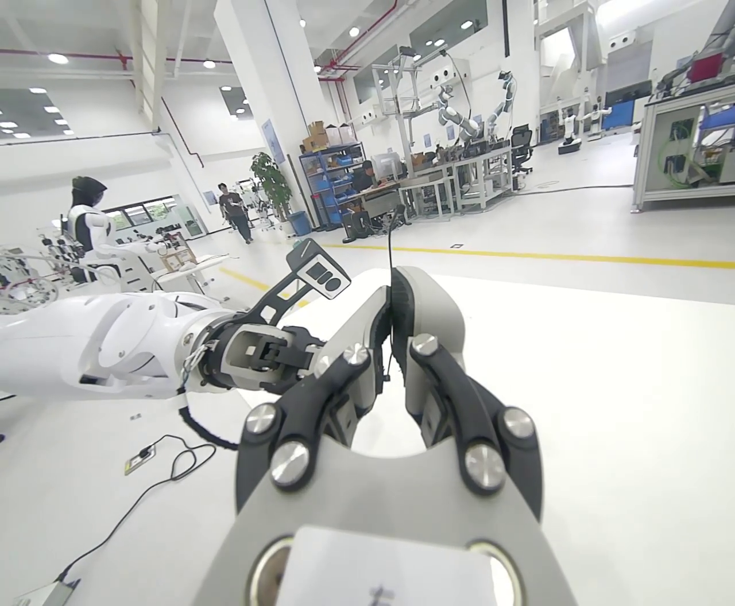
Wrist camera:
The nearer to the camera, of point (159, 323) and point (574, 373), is point (159, 323).
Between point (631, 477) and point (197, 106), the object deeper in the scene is point (197, 106).
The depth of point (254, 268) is 3976 mm.
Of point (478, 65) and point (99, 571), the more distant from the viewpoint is point (478, 65).
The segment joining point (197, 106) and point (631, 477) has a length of 8308 mm.
